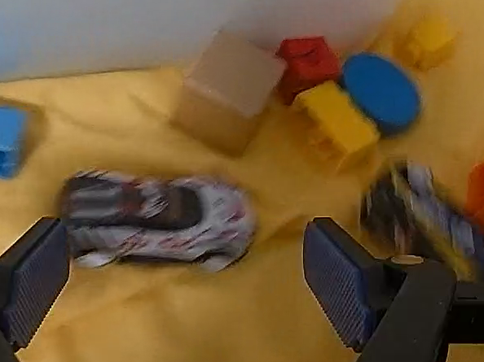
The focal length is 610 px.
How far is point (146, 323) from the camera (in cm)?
17.4
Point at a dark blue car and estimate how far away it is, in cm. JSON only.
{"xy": [426, 219], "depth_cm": 17.7}
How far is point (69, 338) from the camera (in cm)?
16.7
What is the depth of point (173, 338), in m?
0.17
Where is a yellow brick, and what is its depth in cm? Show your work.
Location: (333, 126)
Edges: (303, 92), (361, 158)
Size in the image = √((361 − 303)² + (158 − 92)²) = 88 px
True size ≈ 3.3 cm
Depth = focal length × true size ÷ size in the image = 610 × 3.3 ÷ 88 = 22.9 cm
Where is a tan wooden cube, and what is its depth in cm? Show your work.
Location: (231, 89)
Edges: (201, 143), (248, 41)
Size in the image = √((248 − 201)² + (143 − 41)²) = 112 px
True size ≈ 4.0 cm
Depth = focal length × true size ÷ size in the image = 610 × 4.0 ÷ 112 = 21.8 cm
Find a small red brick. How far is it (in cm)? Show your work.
Location: (309, 60)
Edges: (291, 39), (314, 86)
Size in the image = √((314 − 291)² + (86 − 39)²) = 52 px
True size ≈ 2.1 cm
Depth = focal length × true size ÷ size in the image = 610 × 2.1 ÷ 52 = 24.6 cm
